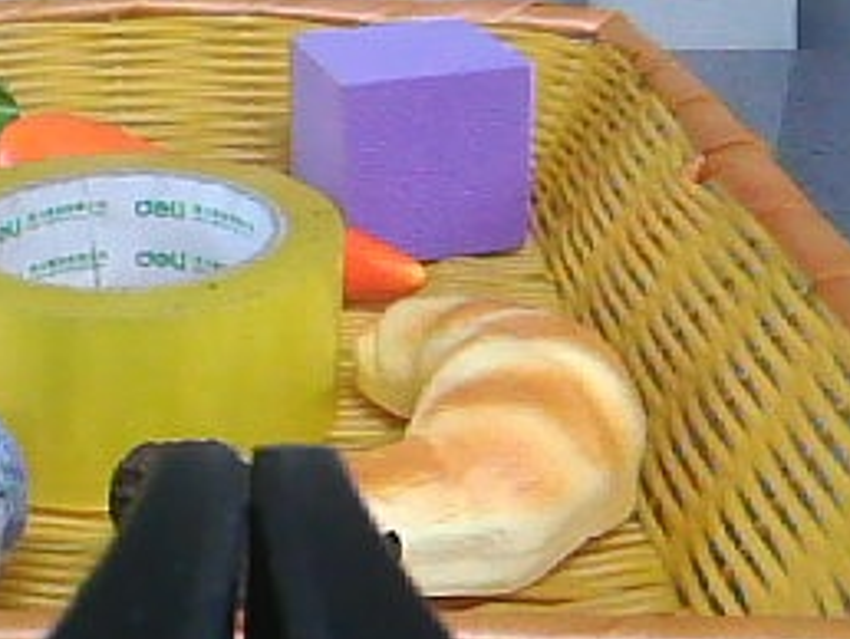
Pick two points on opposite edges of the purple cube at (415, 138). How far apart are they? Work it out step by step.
Real span ≈ 7.4 cm
Opposite edges: (294, 138), (535, 138)
Span in the image = 535 − 294 = 241 px
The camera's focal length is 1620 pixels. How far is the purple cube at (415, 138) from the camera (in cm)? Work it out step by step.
Depth = focal length × real span / span in the image = 1620 × 7.4 / 241 = 49.7 cm
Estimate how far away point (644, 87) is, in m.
0.491
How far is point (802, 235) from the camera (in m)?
0.356
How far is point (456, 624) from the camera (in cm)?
20.4
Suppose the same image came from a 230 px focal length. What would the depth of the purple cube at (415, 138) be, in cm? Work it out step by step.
Depth = focal length × real span / span in the image = 230 × 7.4 / 241 = 7.1 cm
